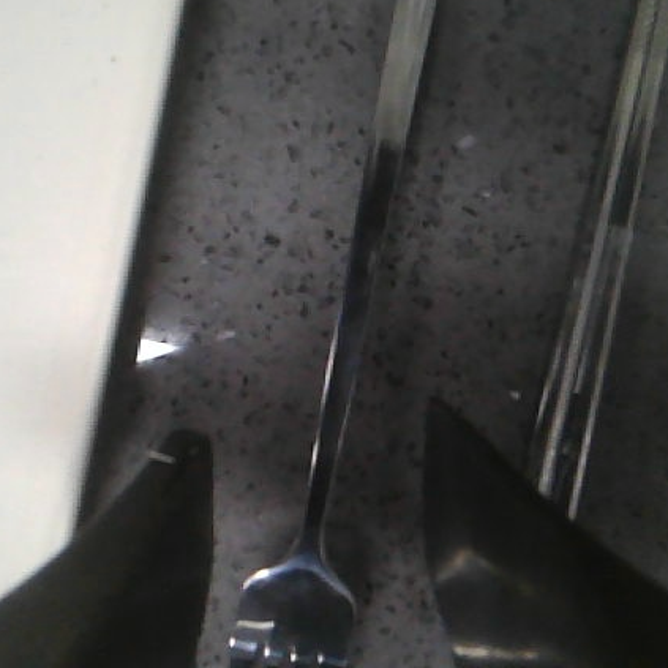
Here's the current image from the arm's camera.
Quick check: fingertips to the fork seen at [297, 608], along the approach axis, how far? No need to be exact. 3 centimetres.
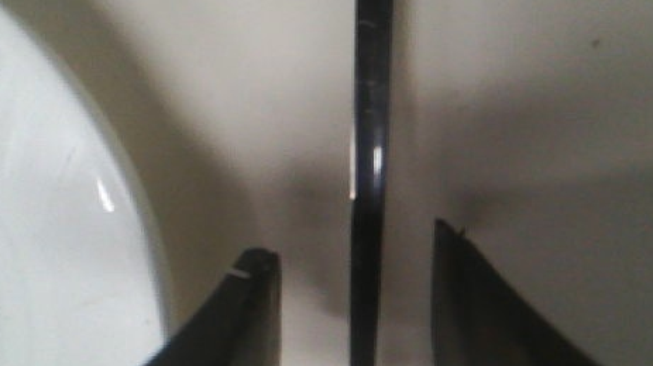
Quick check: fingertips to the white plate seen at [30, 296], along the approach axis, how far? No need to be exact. 3 centimetres.
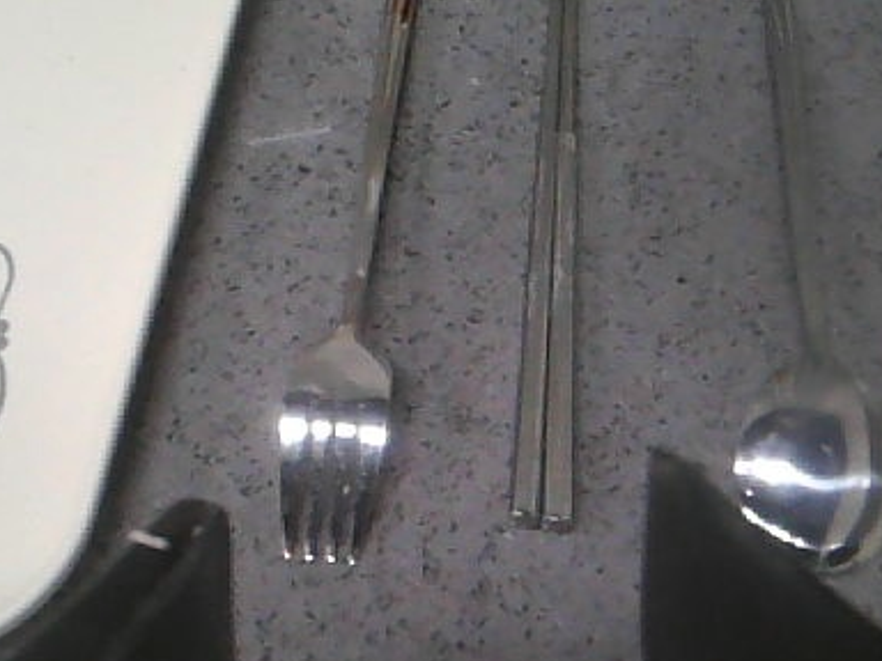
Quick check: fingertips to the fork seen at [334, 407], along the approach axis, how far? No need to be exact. 14 centimetres.
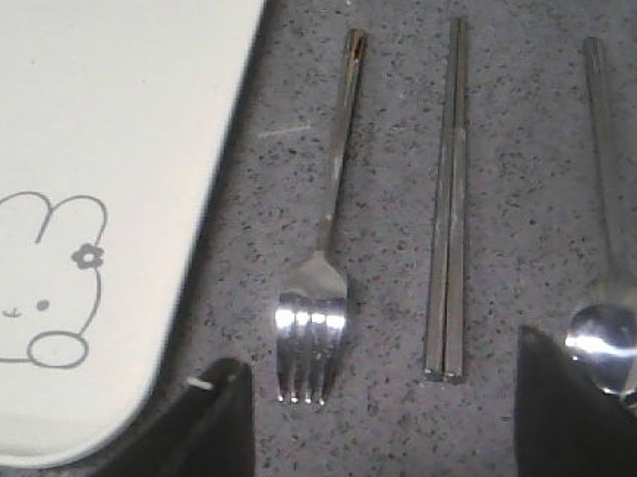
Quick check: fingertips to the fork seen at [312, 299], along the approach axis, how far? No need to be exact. 14 centimetres.
